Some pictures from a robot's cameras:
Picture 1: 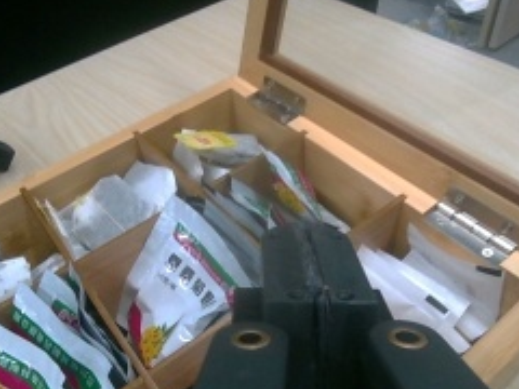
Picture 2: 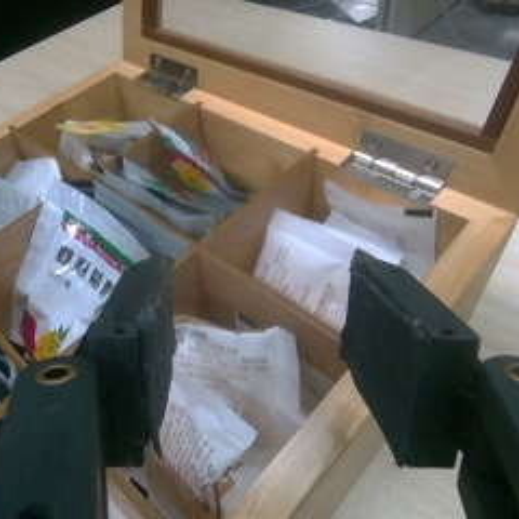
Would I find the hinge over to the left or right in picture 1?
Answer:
right
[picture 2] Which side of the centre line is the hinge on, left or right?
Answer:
left
